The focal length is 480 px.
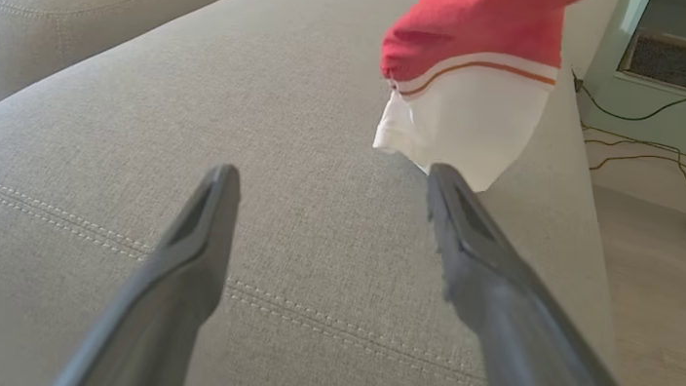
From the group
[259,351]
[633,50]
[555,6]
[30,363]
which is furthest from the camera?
[633,50]

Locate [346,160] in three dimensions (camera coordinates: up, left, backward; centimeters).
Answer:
(2.5, -0.2, -37.1)

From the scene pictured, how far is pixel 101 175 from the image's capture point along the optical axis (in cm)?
34.6

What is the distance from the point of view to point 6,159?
0.357 m

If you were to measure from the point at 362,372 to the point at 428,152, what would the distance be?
0.136 m

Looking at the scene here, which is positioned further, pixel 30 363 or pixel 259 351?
pixel 30 363

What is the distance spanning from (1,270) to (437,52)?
1.106 feet

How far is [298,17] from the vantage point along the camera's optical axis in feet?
1.903

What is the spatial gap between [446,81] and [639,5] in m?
1.161

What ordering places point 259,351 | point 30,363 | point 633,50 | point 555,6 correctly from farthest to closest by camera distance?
point 633,50, point 30,363, point 259,351, point 555,6

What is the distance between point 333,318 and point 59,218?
20.0 centimetres

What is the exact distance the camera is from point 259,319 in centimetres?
30.2

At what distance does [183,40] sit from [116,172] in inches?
8.19

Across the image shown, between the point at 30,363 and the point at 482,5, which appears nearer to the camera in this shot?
the point at 482,5

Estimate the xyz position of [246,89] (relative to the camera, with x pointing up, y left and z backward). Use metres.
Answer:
(0.095, 0.089, -0.431)

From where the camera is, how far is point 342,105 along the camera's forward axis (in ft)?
1.391

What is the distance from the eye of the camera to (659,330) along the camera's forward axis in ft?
2.607

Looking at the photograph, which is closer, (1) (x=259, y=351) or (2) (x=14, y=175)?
(1) (x=259, y=351)

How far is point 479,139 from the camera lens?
0.285 meters

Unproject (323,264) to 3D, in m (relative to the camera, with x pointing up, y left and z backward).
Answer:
(-0.044, 0.012, -0.312)

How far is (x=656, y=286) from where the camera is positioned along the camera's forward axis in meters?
0.874

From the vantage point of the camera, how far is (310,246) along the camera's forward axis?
1.043 ft
